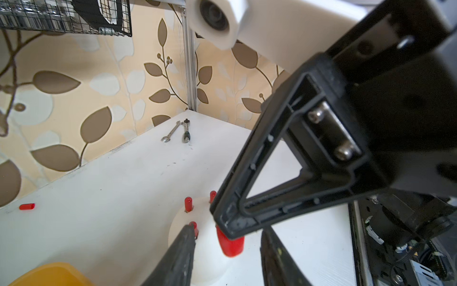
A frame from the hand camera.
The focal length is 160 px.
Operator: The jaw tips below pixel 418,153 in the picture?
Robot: yes
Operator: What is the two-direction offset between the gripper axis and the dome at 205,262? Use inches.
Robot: 1.3 in to the left / 6.0 in down
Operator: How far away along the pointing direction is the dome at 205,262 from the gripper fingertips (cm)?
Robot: 6.6 cm
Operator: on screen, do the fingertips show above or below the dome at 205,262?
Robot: above
